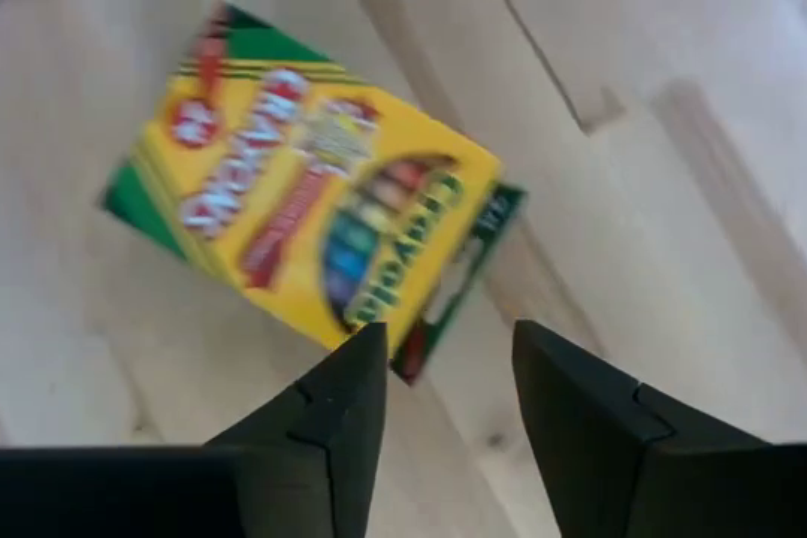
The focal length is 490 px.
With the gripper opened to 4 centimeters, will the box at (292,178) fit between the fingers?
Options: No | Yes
No

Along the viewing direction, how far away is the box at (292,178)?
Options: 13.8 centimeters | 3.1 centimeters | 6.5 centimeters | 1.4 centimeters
13.8 centimeters

